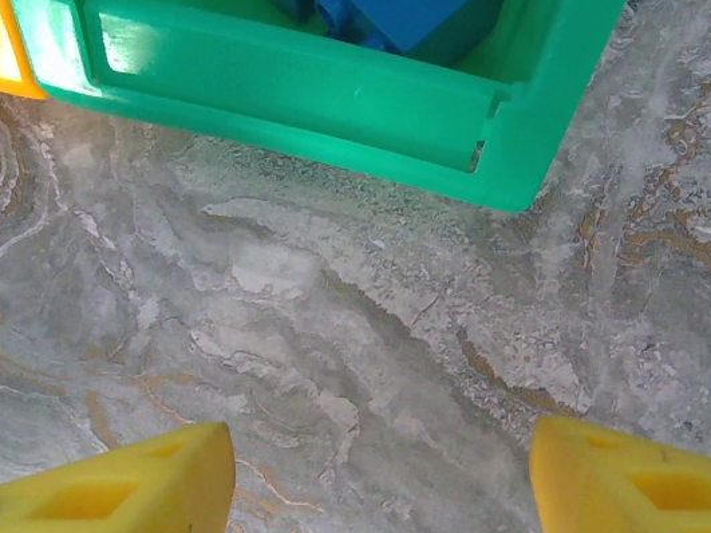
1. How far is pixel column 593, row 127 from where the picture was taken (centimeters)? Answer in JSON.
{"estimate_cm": 14.8}
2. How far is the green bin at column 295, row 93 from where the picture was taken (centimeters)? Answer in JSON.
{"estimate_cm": 11.4}
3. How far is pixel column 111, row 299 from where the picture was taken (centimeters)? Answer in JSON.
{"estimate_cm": 15.2}
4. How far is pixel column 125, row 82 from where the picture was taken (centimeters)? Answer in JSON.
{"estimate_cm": 12.0}
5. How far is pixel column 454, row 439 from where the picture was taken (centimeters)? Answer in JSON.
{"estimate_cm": 14.0}
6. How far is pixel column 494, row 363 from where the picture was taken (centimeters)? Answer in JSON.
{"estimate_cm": 14.2}
